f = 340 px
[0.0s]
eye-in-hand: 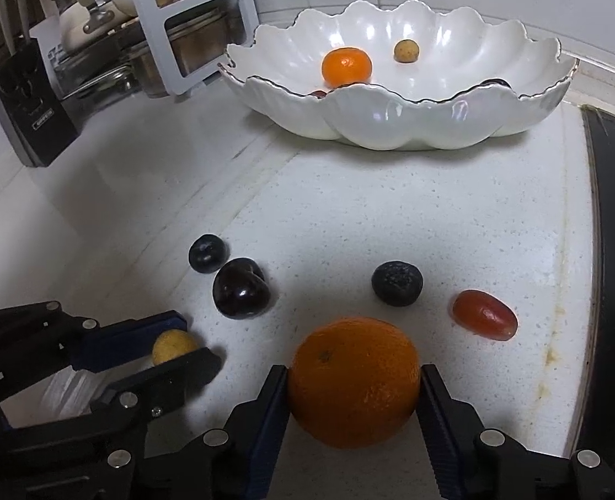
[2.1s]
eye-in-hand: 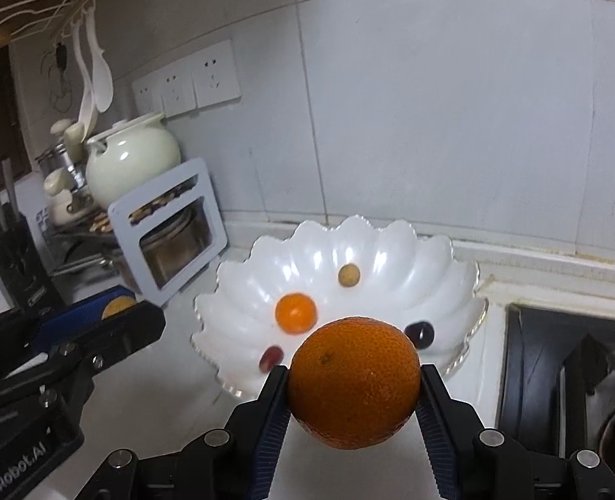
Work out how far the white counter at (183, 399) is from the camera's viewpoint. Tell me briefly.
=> Looks like 0.313 m.
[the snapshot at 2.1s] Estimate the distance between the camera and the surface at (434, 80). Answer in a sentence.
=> I'd say 0.319 m.
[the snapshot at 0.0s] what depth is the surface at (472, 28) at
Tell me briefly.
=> Approximately 0.275 m.
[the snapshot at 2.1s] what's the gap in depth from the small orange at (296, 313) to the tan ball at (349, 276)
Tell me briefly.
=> Estimated 0.060 m.
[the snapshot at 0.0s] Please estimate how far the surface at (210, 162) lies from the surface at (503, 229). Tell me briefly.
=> Close to 0.219 m.
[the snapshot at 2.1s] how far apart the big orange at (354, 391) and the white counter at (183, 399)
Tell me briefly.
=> Just about 0.287 m.
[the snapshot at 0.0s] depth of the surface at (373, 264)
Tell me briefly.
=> Approximately 0.166 m.
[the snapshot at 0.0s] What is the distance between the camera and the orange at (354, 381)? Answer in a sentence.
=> The camera is 0.093 m from the orange at (354, 381).
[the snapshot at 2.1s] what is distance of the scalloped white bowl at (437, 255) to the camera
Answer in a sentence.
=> It's roughly 0.362 m from the lens.
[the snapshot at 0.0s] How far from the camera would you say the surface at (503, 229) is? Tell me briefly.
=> Estimated at 0.163 m.
